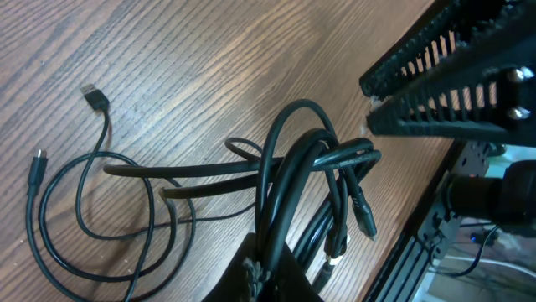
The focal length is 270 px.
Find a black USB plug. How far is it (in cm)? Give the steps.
Location: (95, 97)
Edges: (85, 85), (105, 109)
Apparent size = sqrt((105 - 85)^2 + (109 - 85)^2) = 31 px
Physical size ≈ 3.0 cm
Depth = focal length * physical size / apparent size = 270 * 3.0 / 31 = 26.1 cm
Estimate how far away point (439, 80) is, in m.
0.126
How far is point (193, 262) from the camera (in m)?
0.297
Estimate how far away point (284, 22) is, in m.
0.358
